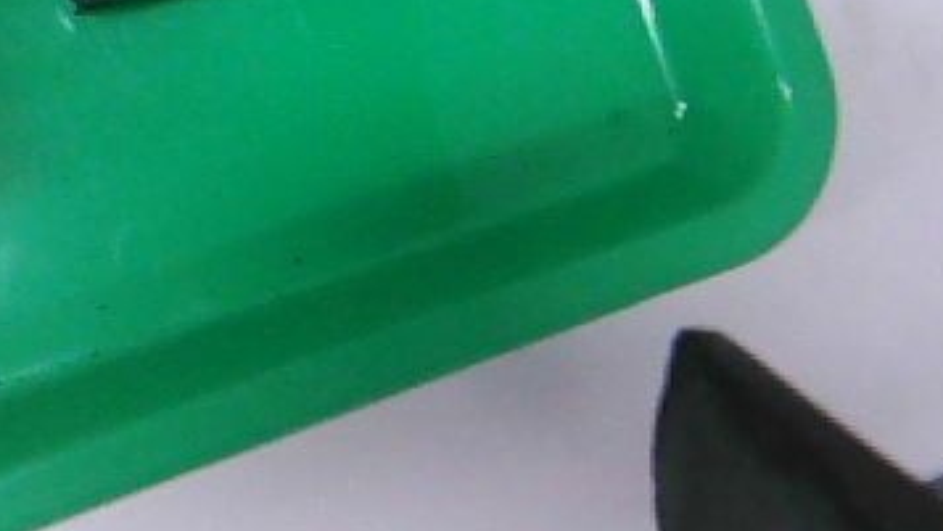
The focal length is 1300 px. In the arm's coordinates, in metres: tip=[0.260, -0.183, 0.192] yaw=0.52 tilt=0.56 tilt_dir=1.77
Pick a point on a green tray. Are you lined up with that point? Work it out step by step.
Green tray: at (492, 88)
Where the gripper would land: (181, 364)
Offset right in the picture ~ 0.076 m
Offset up in the picture ~ 0.062 m
Picture right, in the arm's axes = (cos(yaw), sin(yaw)) = (cos(0.52), sin(0.52)) = (0.868, 0.497)
Picture up, in the arm's axes = (-sin(yaw), cos(yaw)) = (-0.497, 0.868)
Move = offset right * picture right + offset up * picture up = 0.076 * (0.868, 0.497) + 0.062 * (-0.497, 0.868) = (0.035, 0.092) m
New position = tip + move = (0.260, -0.183) + (0.035, 0.092) = (0.295, -0.091) m
Length of the move = sqrt(0.035**2 + 0.092**2) = 0.098 m
Lined up (within 0.02 m)? 0.098 >= 0.02, so no
